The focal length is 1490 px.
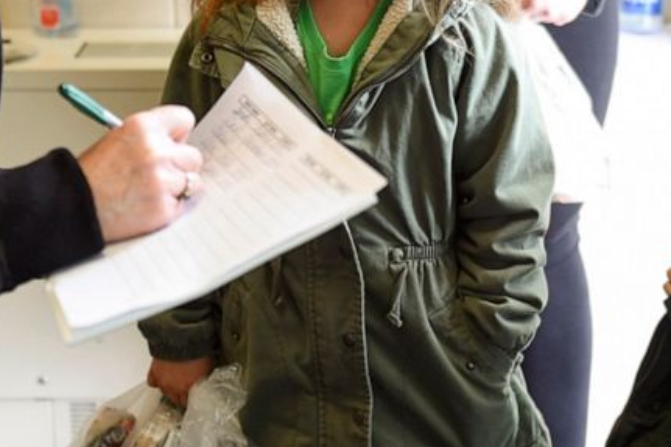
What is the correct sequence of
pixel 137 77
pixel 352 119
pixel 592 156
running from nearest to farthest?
1. pixel 352 119
2. pixel 592 156
3. pixel 137 77

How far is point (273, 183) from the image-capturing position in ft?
3.90

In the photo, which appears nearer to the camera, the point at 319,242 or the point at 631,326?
the point at 319,242

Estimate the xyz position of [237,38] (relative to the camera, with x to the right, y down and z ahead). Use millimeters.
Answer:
(-107, -202, 1615)

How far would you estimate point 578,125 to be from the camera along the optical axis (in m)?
1.84

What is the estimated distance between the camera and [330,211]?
1.12m

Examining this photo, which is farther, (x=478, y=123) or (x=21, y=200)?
(x=478, y=123)

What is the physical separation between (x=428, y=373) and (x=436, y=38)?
1.20 feet

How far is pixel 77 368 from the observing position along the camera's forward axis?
2.57 meters

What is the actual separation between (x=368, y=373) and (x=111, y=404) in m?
0.31

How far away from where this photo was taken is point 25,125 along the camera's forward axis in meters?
2.44

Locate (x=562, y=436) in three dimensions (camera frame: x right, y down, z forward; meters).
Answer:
(0.33, 0.31, 2.18)

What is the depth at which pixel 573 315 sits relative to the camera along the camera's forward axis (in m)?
2.11

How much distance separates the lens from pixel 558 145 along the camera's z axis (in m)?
1.83

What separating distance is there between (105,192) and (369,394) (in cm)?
60

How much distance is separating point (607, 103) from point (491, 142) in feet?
2.03

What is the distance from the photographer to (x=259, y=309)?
1636 millimetres

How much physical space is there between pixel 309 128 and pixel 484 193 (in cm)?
41

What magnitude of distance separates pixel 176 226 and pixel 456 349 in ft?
1.87

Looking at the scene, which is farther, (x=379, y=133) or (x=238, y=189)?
(x=379, y=133)

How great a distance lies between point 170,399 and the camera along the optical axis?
1.70 metres

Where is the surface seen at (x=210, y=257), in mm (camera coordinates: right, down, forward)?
(-92, 25, 1105)

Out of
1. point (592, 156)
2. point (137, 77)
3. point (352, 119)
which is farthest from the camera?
point (137, 77)
